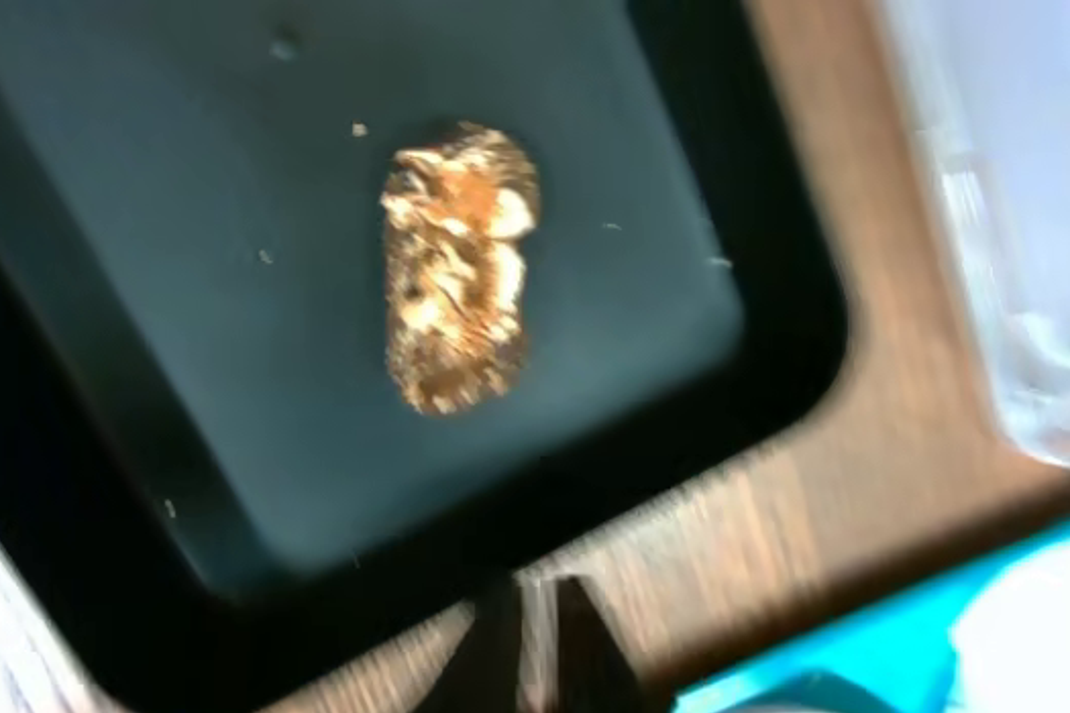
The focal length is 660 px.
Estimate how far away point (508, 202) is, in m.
0.17
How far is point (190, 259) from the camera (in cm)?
16.5
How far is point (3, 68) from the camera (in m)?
0.15
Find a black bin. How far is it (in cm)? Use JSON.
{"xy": [153, 549], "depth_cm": 16.9}
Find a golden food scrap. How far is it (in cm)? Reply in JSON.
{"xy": [459, 261], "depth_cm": 17.1}
